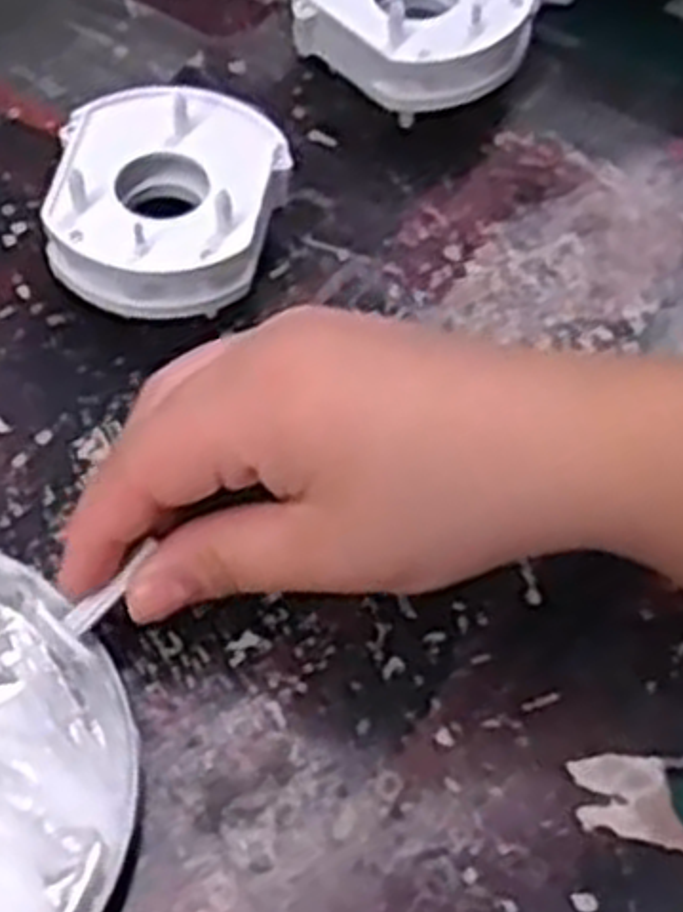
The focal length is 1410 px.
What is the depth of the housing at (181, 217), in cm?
39.5
